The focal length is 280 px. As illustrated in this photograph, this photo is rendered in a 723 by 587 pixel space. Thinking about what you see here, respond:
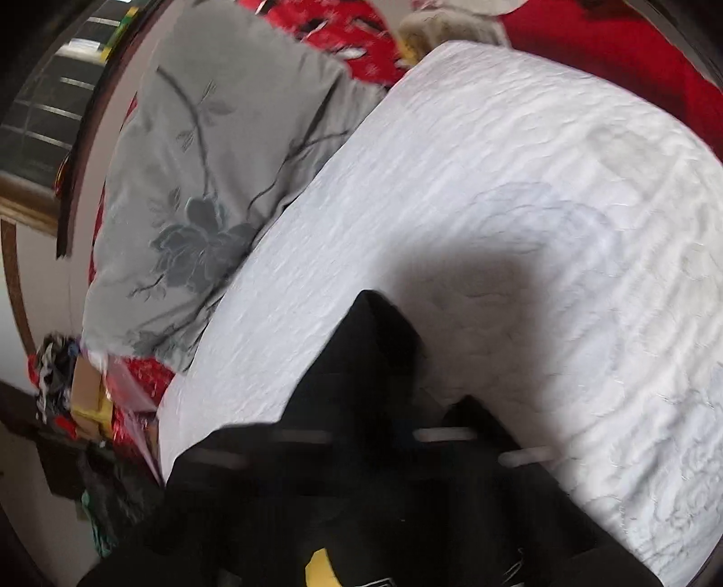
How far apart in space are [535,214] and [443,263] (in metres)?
0.06

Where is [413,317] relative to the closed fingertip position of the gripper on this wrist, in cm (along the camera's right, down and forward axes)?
(2.4, -3.3, 2.3)

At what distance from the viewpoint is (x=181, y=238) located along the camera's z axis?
0.28 meters

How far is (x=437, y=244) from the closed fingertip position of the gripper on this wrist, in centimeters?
8.6

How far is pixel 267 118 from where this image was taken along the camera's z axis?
214 mm

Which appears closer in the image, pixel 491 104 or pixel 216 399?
pixel 491 104

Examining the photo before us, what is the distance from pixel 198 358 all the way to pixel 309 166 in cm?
35.3

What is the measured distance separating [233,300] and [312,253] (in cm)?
17.3

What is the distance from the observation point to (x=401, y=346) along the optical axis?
143 mm

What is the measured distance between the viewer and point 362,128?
0.25 meters

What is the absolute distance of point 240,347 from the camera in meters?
0.29

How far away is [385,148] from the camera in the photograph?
20.8 centimetres

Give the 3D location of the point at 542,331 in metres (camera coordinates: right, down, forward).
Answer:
(0.076, 0.009, 0.104)

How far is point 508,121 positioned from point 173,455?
0.78 meters

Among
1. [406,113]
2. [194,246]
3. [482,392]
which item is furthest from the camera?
[194,246]

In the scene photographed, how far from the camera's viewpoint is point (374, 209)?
0.20 meters

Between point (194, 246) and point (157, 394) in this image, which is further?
point (157, 394)

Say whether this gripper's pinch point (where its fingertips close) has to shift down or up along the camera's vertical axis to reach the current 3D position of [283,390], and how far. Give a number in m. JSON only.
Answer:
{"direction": "down", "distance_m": 0.030}

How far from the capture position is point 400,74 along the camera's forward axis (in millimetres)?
284

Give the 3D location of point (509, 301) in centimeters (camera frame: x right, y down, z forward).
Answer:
(6.6, -0.4, 11.7)

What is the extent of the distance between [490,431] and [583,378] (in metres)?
0.05

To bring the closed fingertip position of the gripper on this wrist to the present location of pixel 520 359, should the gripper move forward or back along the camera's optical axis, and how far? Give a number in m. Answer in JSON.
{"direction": "back", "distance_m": 0.021}

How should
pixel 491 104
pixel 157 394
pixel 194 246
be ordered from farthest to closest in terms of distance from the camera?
pixel 157 394 > pixel 194 246 > pixel 491 104

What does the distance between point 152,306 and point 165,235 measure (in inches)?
5.66

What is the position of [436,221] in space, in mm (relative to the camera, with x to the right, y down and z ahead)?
(40, -52, 155)

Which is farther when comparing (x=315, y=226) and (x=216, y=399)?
(x=216, y=399)

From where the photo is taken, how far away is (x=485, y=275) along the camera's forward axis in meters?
0.13
